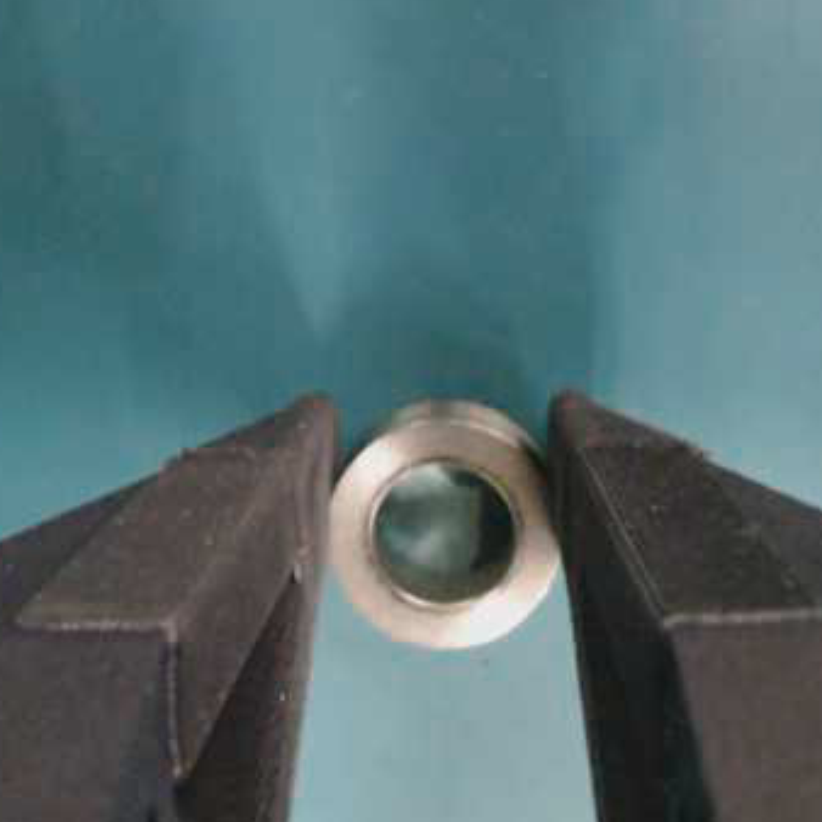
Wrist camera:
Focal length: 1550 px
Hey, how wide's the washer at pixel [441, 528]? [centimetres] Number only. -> 2.2
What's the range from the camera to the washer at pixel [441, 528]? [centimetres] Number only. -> 15.8
